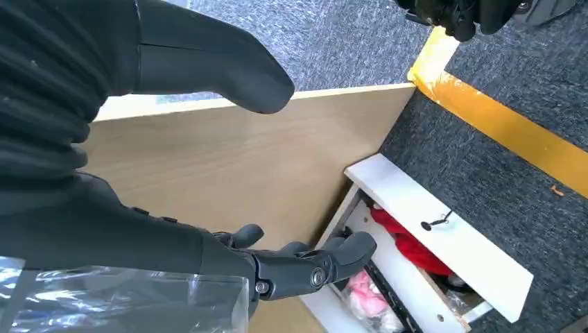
Find the depth of point (339,292). (in cm) Digits only. Answer: 68.3
How far is point (523,193) away from point (339,292)? (in cm) Digits only. Answer: 41.6
Of point (571,38) and point (178,188), which is a longer way from the camera? Answer: point (571,38)
Depth reading at point (523,193)? (in cm) Digits only. Answer: 51.5
Depth ordering question: point (245,205) in front of point (163,141) relative to the camera? Answer: no
For this image, determine the depth of point (449,152). (in cm) Digits only. Answer: 58.5
Judging from the image, how far is point (163,141) from point (178,188)? (in cm) Digits only. Answer: 7.2
